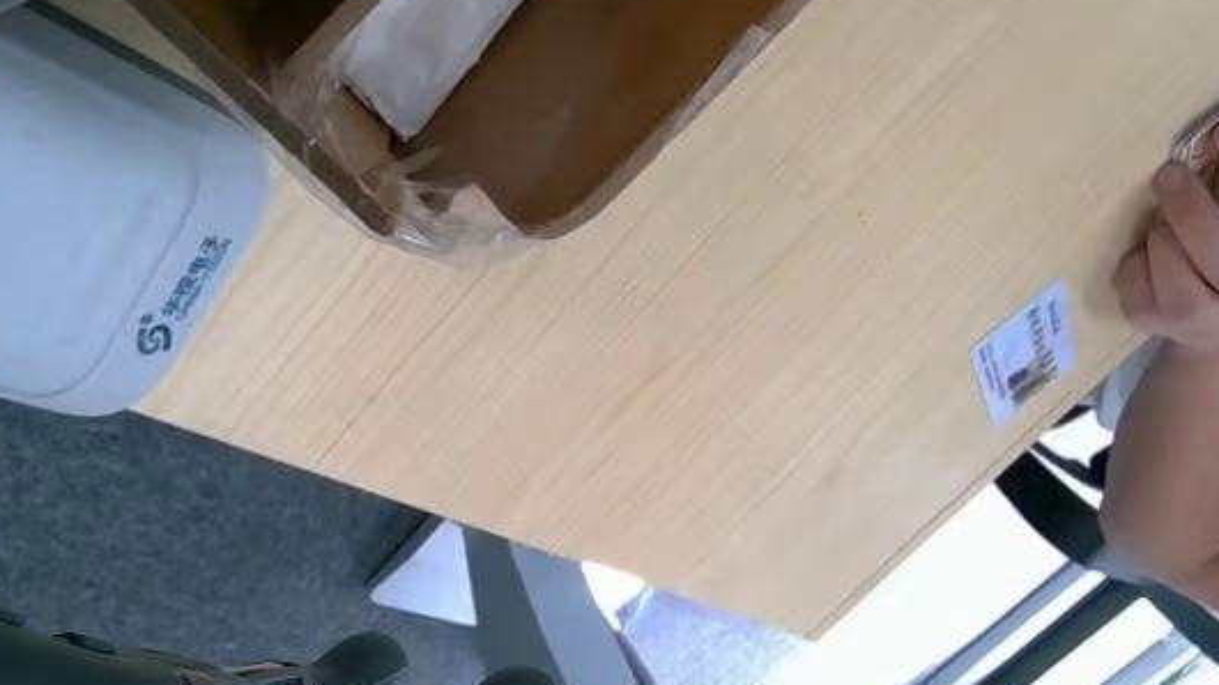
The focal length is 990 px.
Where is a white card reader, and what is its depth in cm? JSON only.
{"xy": [28, 221], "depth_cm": 20.9}
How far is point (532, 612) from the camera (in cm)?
140.8
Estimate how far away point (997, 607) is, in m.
3.136
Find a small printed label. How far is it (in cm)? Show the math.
Position in the image: (1031, 350)
Endpoints: (980, 392), (1071, 317)
Apparent size = √((1071 - 980)² + (392 - 317)²) = 118 px
True size ≈ 5.7 cm
Distance = focal length × true size / apparent size = 990 × 5.7 / 118 = 47.8 cm
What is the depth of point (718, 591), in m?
0.525
